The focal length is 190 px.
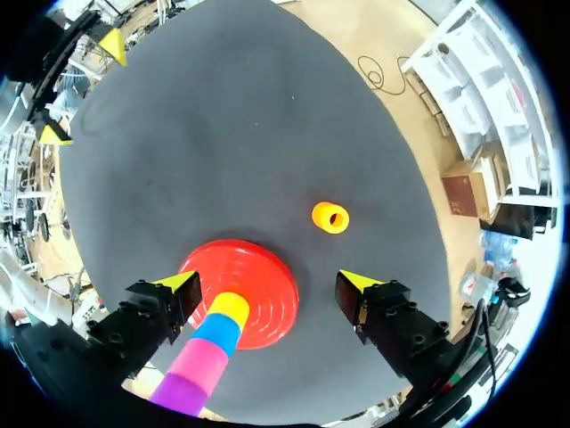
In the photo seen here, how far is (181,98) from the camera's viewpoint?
22.4cm

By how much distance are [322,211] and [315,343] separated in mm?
219

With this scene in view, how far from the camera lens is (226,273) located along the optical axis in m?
0.212

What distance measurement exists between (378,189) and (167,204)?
11.32 inches

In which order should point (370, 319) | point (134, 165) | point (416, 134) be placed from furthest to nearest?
point (416, 134), point (134, 165), point (370, 319)

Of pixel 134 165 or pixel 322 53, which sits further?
pixel 134 165

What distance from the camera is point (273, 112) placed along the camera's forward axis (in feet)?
0.726

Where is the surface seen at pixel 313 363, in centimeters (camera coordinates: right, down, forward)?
(6.8, 27.4, 24.4)

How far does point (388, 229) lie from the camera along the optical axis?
0.224 metres

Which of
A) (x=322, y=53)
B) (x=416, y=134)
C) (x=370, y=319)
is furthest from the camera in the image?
(x=416, y=134)

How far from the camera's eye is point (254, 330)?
21.7cm

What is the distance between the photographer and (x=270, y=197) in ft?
0.751

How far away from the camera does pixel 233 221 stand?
0.233 meters

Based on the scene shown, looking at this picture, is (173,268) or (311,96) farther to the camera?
(173,268)

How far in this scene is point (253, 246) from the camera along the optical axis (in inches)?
8.87

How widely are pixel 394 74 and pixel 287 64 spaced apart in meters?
1.316

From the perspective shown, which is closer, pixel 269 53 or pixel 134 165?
pixel 269 53

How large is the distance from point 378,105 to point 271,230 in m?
0.233

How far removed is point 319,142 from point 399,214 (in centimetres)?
14.9

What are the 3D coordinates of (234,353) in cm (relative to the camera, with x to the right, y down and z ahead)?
(-6.9, 25.1, 24.9)

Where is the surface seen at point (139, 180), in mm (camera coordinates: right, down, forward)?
(-209, -43, 235)

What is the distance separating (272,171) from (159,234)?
0.187 m

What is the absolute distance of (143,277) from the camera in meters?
0.245
